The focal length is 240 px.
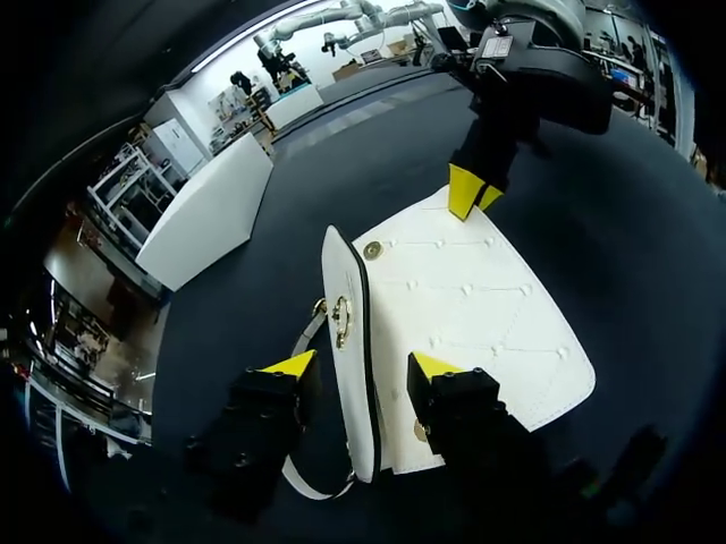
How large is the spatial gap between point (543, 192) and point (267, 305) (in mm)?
395

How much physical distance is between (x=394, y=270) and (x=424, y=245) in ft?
0.103

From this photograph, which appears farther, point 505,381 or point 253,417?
point 505,381

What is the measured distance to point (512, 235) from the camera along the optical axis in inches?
8.58

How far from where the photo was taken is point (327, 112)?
3.252 ft

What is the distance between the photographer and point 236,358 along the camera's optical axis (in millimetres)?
269

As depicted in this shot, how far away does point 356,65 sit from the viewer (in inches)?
138.24

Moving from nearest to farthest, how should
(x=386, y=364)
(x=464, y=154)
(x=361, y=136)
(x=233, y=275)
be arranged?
(x=386, y=364)
(x=464, y=154)
(x=233, y=275)
(x=361, y=136)

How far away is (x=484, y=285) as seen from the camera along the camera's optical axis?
5.70 inches

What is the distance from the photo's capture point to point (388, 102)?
0.693 meters

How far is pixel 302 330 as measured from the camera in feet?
0.837

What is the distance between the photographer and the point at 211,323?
0.337 meters

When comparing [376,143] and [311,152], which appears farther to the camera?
[311,152]

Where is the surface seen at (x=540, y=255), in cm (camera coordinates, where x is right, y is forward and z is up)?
(17.7, 19.1, 1.5)

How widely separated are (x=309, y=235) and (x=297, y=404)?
12.05 inches

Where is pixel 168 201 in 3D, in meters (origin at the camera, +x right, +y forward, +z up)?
(-3.087, 2.774, 1.103)

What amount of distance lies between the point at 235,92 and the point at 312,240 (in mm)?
5447

